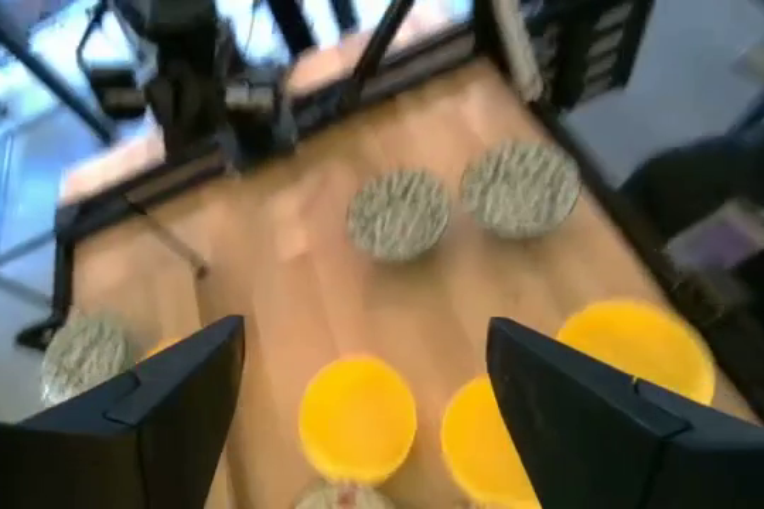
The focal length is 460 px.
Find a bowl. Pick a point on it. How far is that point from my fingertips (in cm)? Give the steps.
Where the fingertips would meet: at (363, 338), depth ≈ 11.0 cm
Bowl: at (355, 412), depth ≈ 49.0 cm
Ahead = object depth − fingertip depth = 49.0 − 11.0 = 38.0 cm
Right of the fingertips ≈ 2.7 cm
Down from the fingertips ≈ 14.5 cm
Distance = √(ahead² + right² + down²) = √(38.0² + 2.7² + 14.5²) = 40.8 cm
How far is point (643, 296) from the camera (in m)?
0.462
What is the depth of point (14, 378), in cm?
181.3
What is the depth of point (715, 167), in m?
0.608
